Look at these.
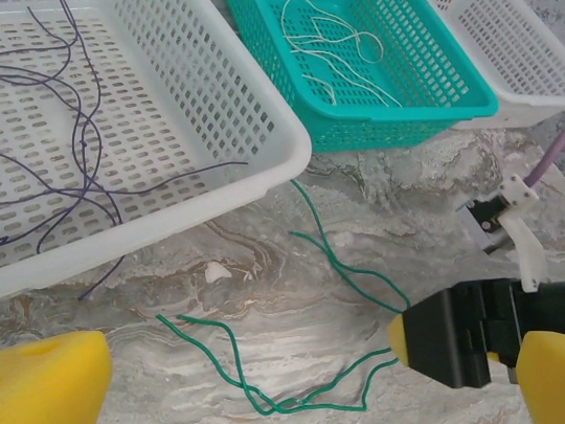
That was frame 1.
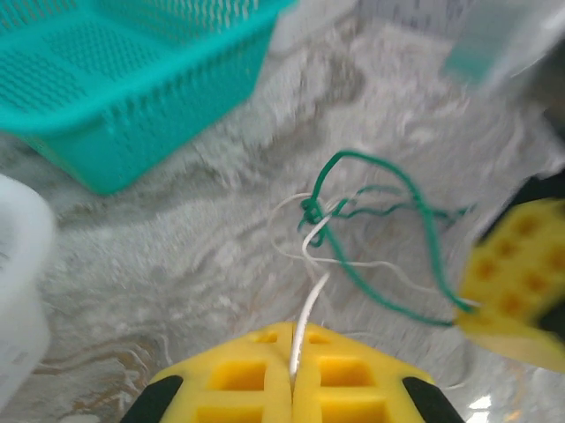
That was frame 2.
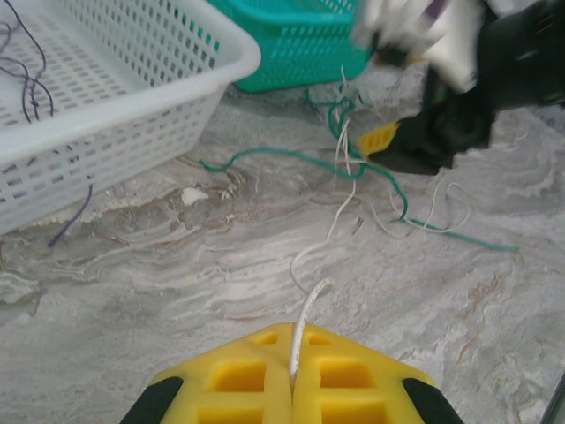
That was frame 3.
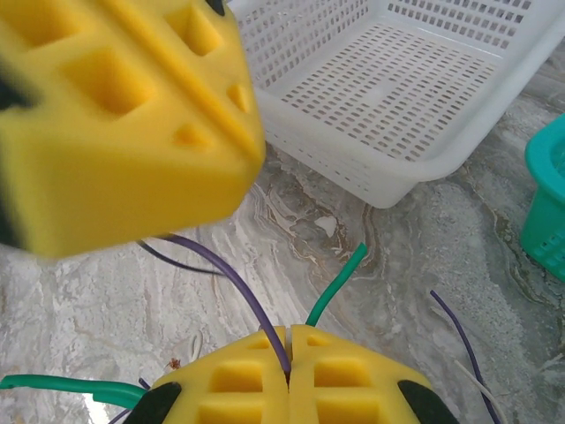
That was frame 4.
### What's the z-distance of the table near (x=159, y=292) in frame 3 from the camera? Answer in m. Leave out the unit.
0.233

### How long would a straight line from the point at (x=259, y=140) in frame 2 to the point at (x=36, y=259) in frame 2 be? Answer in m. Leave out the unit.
0.232

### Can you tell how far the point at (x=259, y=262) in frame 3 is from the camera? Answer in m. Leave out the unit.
0.267

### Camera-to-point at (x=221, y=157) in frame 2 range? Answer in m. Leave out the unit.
0.314

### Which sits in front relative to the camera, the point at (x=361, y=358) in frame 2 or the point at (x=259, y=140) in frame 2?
point at (x=361, y=358) in frame 2

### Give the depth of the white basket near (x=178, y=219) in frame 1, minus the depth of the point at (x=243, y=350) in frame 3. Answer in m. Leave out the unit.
0.167

